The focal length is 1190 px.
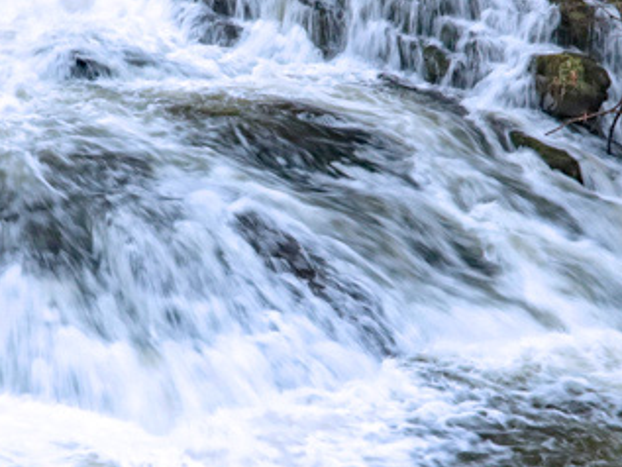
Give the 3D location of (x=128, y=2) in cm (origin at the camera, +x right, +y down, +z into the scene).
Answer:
(-214, -269, 1390)

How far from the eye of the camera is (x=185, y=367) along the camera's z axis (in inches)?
318

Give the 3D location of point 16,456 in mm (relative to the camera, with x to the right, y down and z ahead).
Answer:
(-1784, 1349, 7076)

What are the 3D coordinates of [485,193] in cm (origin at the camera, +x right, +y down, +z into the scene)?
(155, -35, 1071)

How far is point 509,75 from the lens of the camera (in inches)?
489

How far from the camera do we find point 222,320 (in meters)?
8.56

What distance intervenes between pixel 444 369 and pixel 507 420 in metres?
0.83

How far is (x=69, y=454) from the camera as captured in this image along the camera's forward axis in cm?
716

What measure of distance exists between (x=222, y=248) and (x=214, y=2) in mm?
5192

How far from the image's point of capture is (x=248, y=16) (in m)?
13.4

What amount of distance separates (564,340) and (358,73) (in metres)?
4.70

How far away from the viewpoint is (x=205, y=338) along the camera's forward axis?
8.38m

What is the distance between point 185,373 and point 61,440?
1.05 metres

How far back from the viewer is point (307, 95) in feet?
39.2

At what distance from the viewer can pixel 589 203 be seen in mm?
10933

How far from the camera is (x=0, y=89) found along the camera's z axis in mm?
11403

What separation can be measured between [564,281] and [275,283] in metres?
2.46

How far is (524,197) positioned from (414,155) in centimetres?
106
